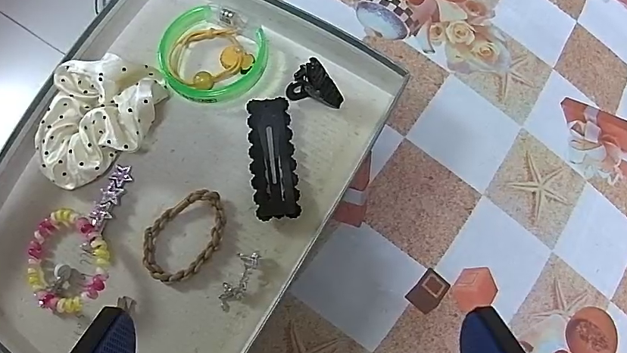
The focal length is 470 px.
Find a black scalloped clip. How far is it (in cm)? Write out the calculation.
Location: (272, 153)
Edges: (265, 99), (279, 217)
Span in the image = √((279 − 265)² + (217 − 99)²) = 119 px
True span ≈ 8.1 cm
Depth = focal length × true span / span in the image = 470 × 8.1 / 119 = 32.0 cm
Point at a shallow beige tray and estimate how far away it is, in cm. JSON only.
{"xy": [192, 344], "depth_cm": 28.3}
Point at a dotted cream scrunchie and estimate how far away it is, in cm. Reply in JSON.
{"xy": [100, 115], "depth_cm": 27.5}
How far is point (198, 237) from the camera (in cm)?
29.7
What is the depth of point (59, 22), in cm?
100.2
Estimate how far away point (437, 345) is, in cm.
28.5
